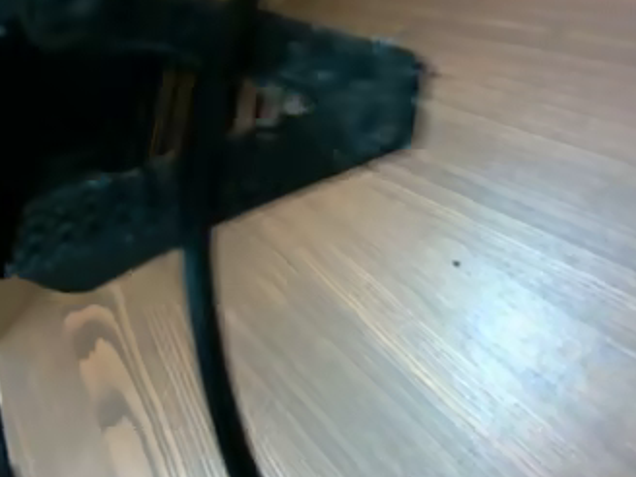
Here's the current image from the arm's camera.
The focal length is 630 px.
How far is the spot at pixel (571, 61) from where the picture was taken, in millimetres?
545
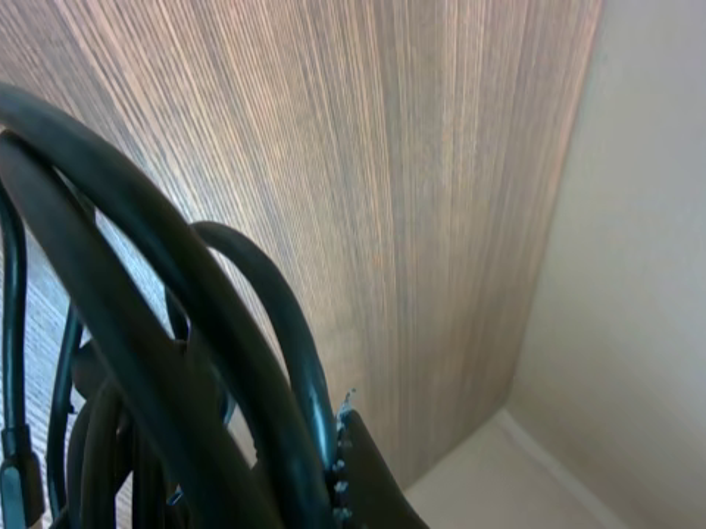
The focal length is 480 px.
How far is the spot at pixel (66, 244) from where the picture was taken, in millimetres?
58
